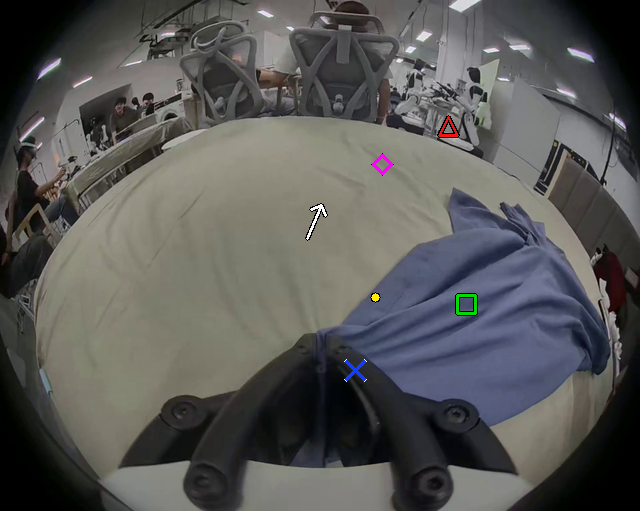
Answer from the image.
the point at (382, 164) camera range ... 339 millimetres
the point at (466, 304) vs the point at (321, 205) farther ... The point at (321, 205)
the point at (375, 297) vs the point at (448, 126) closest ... The point at (375, 297)
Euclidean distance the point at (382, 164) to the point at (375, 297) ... 305 millimetres
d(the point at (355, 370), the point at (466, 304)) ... 123 millimetres
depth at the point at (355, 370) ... 73 millimetres
